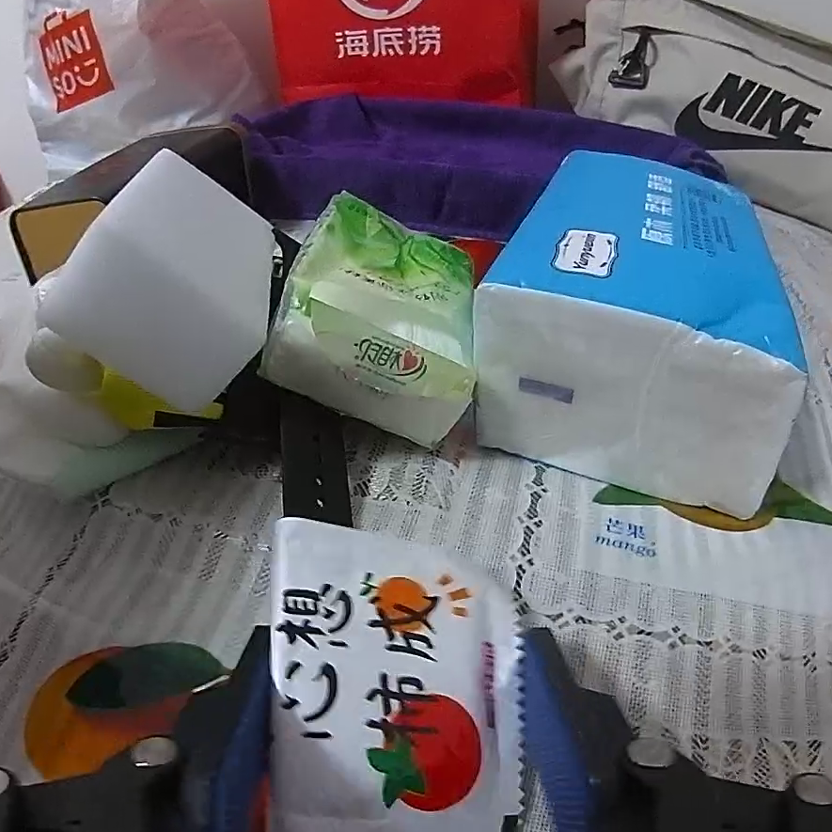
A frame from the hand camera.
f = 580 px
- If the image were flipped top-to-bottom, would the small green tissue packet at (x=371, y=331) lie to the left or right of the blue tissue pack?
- Left.
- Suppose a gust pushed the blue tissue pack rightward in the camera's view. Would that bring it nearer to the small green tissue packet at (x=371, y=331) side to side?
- No.
